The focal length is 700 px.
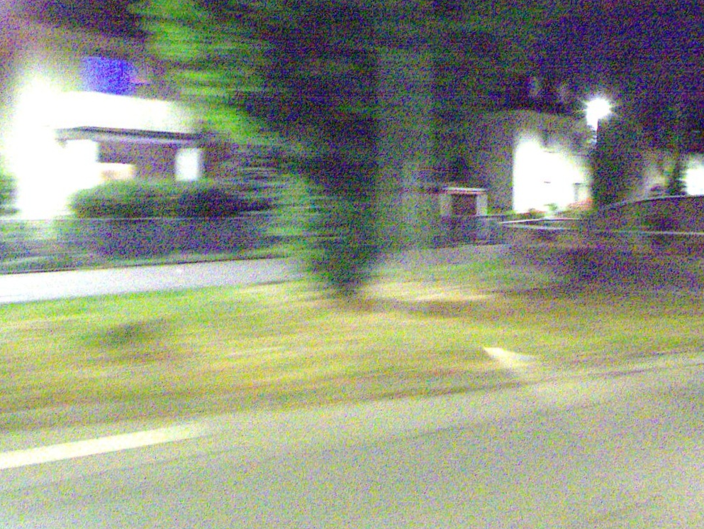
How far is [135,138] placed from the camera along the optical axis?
20.1 m

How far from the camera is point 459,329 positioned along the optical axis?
6.78 meters

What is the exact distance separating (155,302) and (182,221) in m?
10.3

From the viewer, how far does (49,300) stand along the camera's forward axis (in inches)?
327

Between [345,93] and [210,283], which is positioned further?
[210,283]

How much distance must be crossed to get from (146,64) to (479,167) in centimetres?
2238

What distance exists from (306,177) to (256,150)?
1084 centimetres

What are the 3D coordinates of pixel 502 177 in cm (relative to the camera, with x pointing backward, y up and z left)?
(-3735, 448, -800)

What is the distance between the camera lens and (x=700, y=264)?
10580mm

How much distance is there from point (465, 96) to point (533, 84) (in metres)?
32.1

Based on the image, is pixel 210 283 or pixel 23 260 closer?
pixel 210 283

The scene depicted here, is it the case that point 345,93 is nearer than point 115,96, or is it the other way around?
point 345,93

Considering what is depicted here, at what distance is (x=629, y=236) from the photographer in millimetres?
13288

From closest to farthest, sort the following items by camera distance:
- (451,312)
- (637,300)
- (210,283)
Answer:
(451,312)
(637,300)
(210,283)

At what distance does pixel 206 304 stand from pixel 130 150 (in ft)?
44.7

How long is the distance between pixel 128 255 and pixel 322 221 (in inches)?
339

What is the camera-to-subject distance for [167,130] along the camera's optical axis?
19.0 meters

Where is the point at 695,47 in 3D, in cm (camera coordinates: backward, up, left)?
(-1951, 581, -958)

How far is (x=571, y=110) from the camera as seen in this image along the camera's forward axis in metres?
41.3

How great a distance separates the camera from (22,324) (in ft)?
21.4

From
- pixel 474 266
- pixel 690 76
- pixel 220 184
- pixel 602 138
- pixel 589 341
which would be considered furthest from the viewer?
pixel 690 76

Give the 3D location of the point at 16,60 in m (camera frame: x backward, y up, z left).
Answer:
(-17.61, 5.13, 8.79)

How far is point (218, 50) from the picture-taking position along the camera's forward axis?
358 inches
